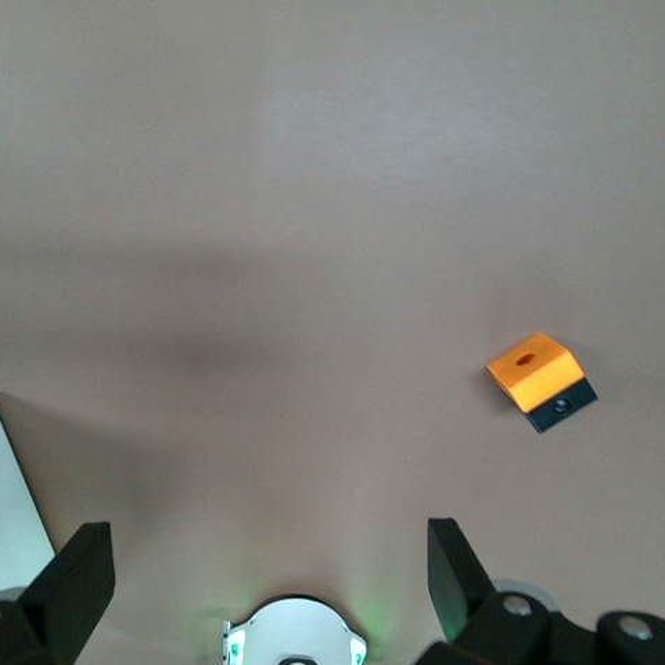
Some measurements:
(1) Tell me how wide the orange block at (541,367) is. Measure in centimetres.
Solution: 7 centimetres
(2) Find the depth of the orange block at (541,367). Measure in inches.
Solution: 21 inches
